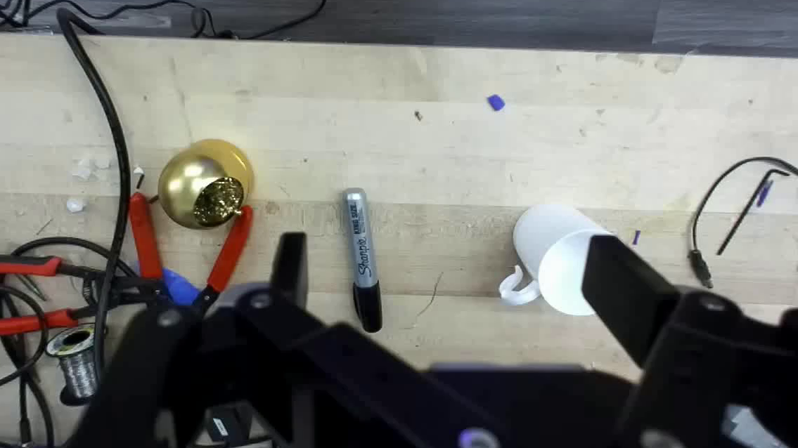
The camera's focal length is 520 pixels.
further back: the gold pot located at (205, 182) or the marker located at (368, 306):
marker
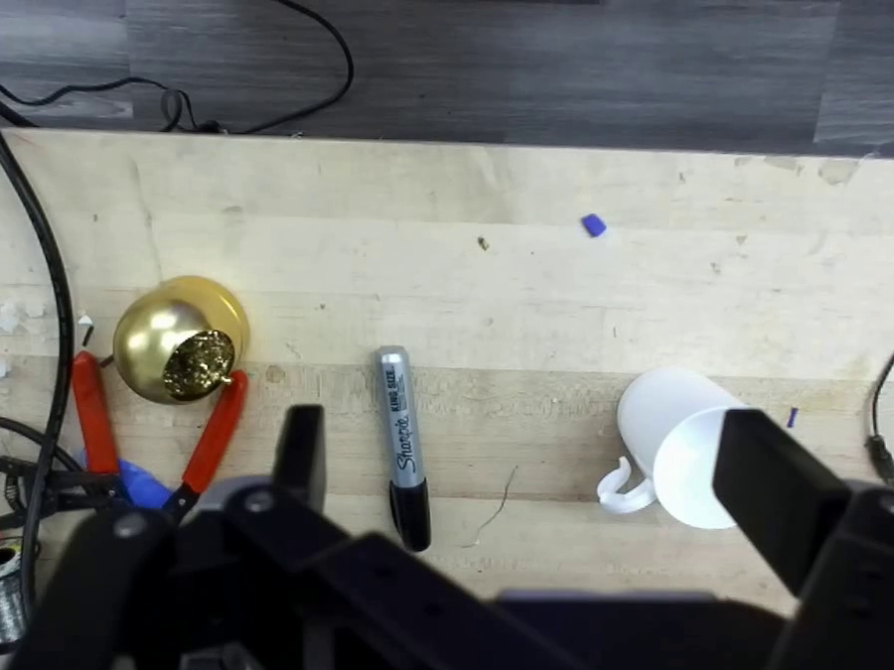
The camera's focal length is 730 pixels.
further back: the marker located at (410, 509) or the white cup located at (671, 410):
marker
